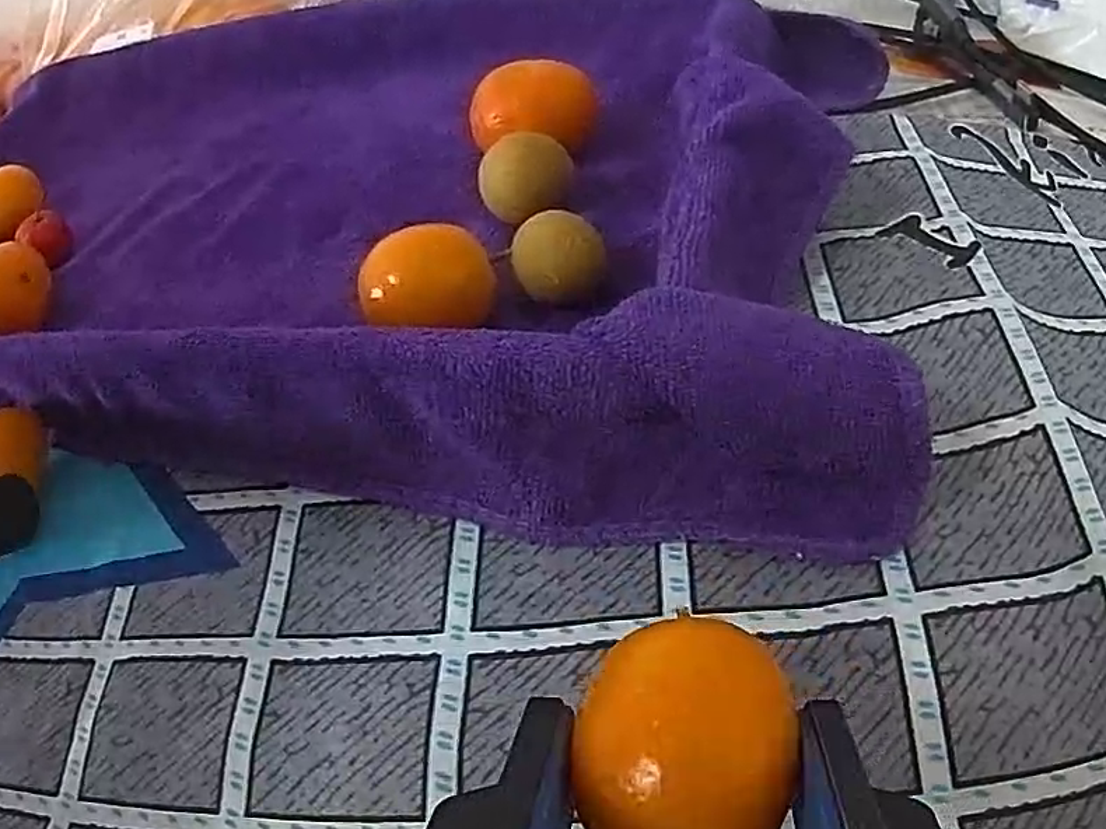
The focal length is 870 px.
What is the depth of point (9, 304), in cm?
20.4
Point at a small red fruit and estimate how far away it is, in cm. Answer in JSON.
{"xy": [39, 231], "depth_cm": 23.3}
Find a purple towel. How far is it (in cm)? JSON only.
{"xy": [227, 174], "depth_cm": 26.7}
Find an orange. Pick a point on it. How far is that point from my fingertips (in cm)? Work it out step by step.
Where the fingertips would meet: at (690, 743), depth ~ 12.9 cm
Orange: at (685, 730), depth ~ 10.2 cm
Ahead = object depth - fingertip depth = 10.2 - 12.9 = -2.7 cm
Right of the fingertips ~ -0.1 cm
Down from the fingertips ~ -0.9 cm
Distance = sqrt(ahead**2 + right**2 + down**2) = sqrt((-2.7)**2 + (-0.1)**2 + (-0.9)**2) = 2.8 cm
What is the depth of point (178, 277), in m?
0.231
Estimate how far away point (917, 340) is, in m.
0.201
